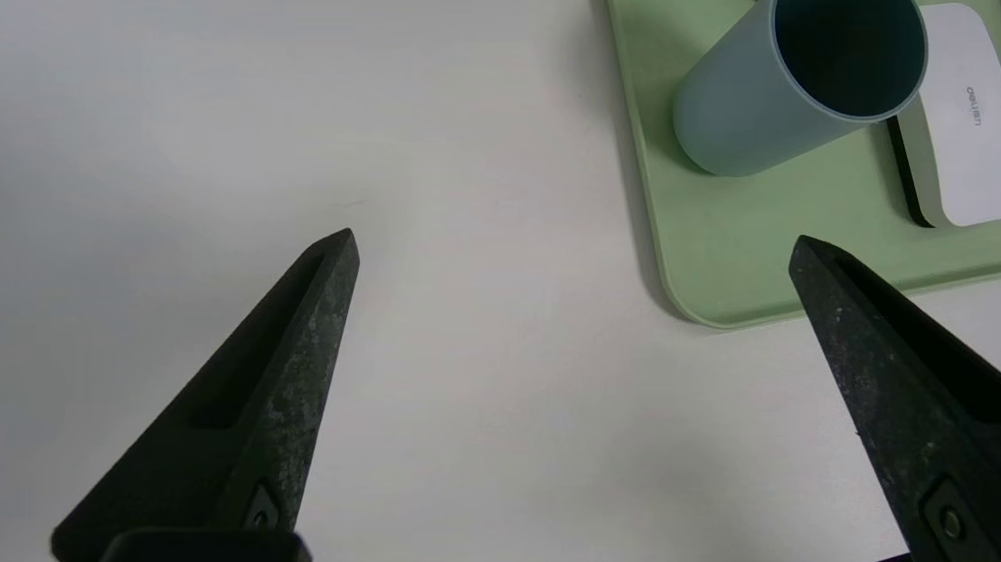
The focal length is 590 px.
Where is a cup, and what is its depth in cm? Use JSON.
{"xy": [811, 72], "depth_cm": 28.8}
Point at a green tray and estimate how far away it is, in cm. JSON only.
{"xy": [731, 221], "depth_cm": 32.4}
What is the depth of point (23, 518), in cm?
25.0
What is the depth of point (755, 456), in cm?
31.2
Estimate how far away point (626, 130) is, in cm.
32.2
